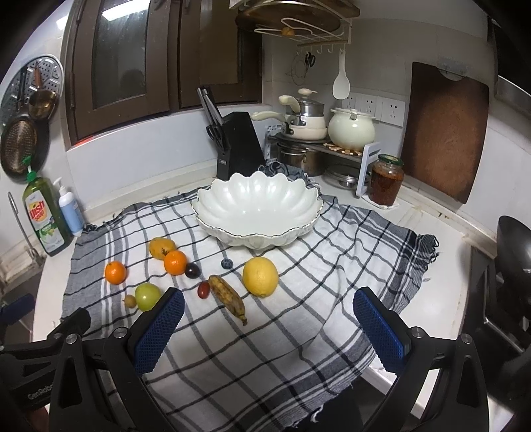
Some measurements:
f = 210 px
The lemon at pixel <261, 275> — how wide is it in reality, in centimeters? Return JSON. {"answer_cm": 5.3}
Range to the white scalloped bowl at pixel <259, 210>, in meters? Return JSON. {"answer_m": 0.513}
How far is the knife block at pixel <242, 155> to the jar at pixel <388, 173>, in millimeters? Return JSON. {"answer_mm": 454}
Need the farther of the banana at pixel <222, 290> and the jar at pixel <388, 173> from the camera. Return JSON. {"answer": "jar"}
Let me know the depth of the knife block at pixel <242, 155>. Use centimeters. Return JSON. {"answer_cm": 63.5}
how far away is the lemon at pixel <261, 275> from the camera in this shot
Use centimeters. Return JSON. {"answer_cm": 28.8}
